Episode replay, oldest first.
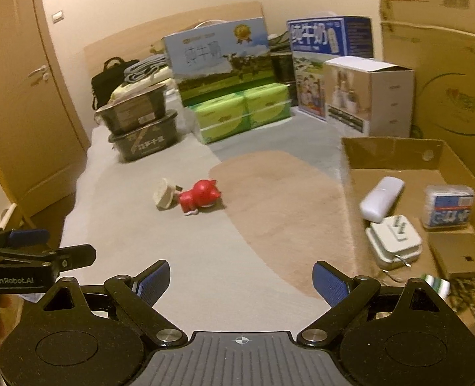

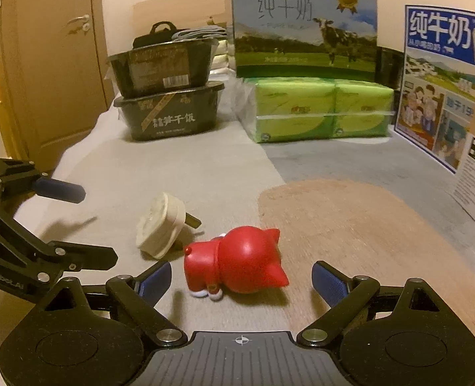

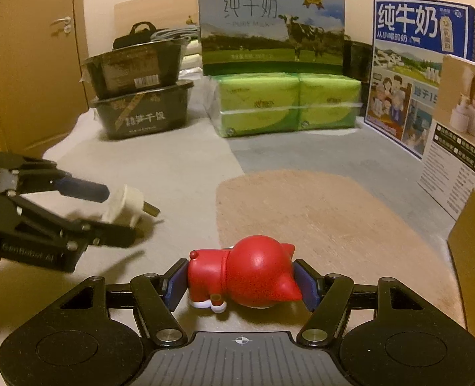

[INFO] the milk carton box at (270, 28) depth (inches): 13.8
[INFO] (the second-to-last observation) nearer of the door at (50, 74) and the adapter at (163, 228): adapter
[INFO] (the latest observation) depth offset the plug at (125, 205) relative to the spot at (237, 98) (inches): -6.4
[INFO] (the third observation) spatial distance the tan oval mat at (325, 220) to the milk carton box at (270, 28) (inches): 13.0
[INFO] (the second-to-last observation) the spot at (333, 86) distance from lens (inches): 13.2
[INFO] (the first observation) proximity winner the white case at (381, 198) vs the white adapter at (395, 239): white adapter
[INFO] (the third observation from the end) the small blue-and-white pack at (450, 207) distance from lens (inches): 9.4
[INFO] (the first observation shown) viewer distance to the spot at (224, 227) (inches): 14.3
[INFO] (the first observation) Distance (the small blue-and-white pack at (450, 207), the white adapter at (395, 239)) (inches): 4.2
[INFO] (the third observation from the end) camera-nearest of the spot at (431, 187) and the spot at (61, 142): spot at (431, 187)
